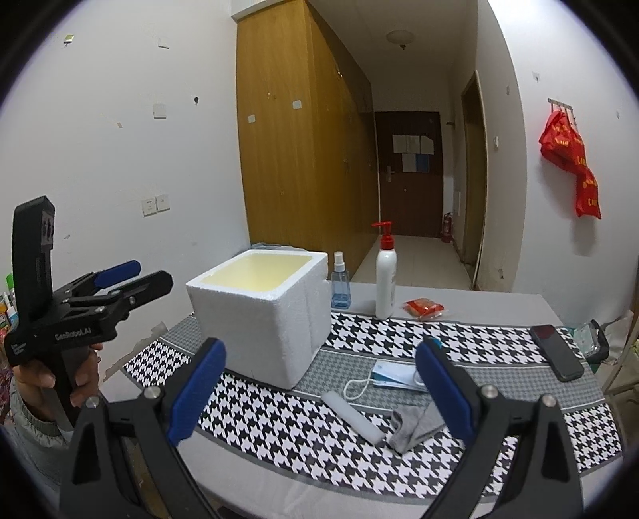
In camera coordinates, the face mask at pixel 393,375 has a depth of 333 millimeters.
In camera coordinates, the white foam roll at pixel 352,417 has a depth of 278 millimeters.
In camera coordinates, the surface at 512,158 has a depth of 1046 millimeters.
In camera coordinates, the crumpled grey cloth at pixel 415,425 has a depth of 241 millimeters.
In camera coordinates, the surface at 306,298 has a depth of 353 millimeters.
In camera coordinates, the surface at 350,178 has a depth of 2211 millimeters.
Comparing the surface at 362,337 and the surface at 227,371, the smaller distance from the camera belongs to the surface at 227,371.
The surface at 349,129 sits 2068 millimeters from the camera.
